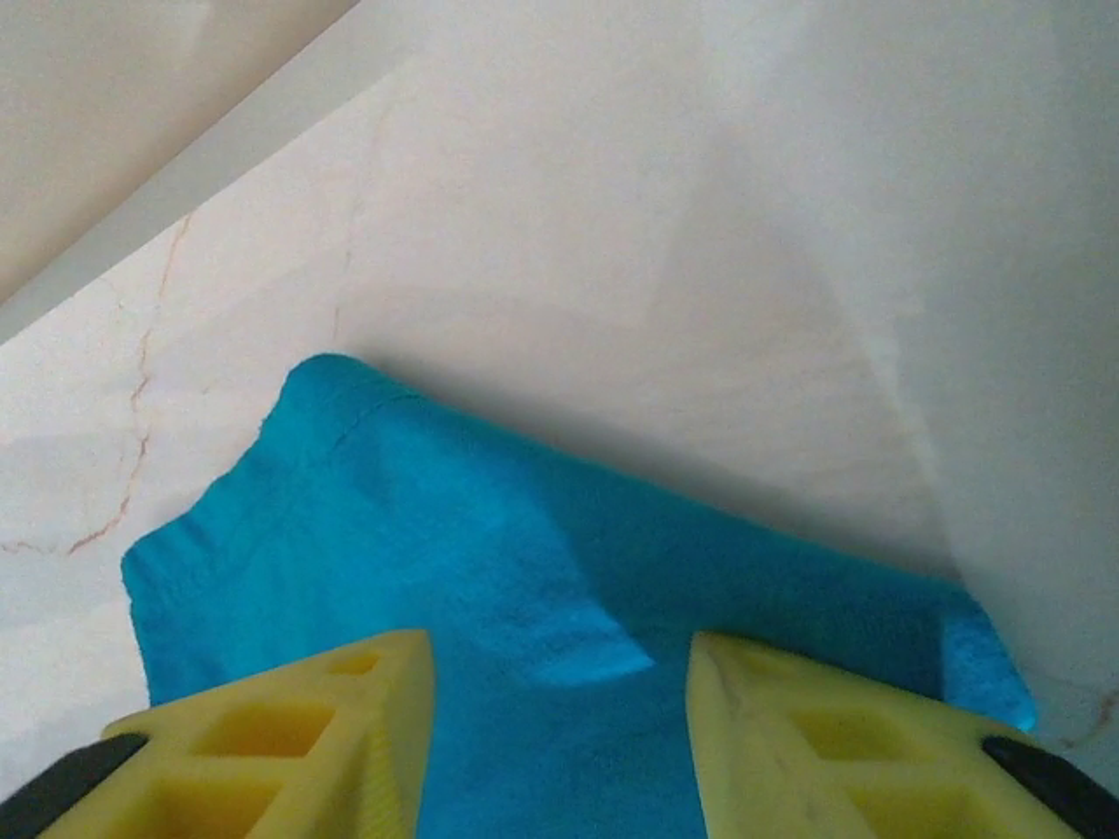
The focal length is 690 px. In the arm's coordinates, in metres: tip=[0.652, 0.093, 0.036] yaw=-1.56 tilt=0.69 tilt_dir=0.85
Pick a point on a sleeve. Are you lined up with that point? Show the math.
Sleeve: pixel (525, 525)
Where the gripper would land if lowered straight down: (590, 649)
Error right in the picture ≈ -0.010 m
Error up in the picture ≈ 0.018 m
Picture right, in the arm's axes = (cos(yaw), sin(yaw)) = (cos(-1.56), sin(-1.56)) = (0.011, -1.000)
Picture up, in the arm's axes = (-sin(yaw), cos(yaw)) = (1.000, 0.011)
Move = error right · picture right + error up · picture up = -0.010 · (0.011, -1.000) + 0.018 · (1.000, 0.011) = (0.018, 0.010) m
Goal = tip + move = (0.652, 0.093) + (0.018, 0.010) = (0.670, 0.103) m
Distance to move = √(0.018² + 0.010²) = 0.021 m
Lined up (within 0.02 m)? 0.021 ≥ 0.02, so no
